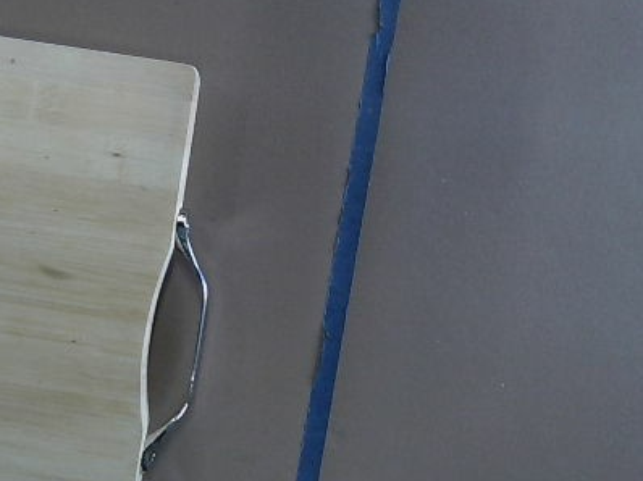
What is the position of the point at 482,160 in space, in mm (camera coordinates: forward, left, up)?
(349, -72, 36)

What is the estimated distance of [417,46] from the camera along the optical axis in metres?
0.345

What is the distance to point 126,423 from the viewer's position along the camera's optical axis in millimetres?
328

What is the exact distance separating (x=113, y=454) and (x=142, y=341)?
5.3 cm

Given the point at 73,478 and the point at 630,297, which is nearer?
the point at 73,478

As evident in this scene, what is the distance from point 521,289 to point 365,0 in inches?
5.87

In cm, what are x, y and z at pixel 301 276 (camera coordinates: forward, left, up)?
(34.3, 0.9, -1.7)

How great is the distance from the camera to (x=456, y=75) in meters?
0.347

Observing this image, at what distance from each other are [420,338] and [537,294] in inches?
2.22

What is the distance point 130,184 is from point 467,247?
0.155 m

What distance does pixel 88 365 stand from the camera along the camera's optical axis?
0.325 meters

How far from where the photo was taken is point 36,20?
13.08 inches

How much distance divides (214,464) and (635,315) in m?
0.204

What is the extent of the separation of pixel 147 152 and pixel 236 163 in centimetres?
4.1

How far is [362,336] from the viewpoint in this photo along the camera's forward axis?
34.6 centimetres

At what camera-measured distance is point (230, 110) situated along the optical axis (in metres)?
0.339

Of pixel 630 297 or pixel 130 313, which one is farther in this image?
pixel 630 297

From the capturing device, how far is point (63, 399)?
325 millimetres

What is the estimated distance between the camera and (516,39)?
349mm

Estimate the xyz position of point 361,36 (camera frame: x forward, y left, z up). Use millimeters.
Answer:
(343, -18, 93)
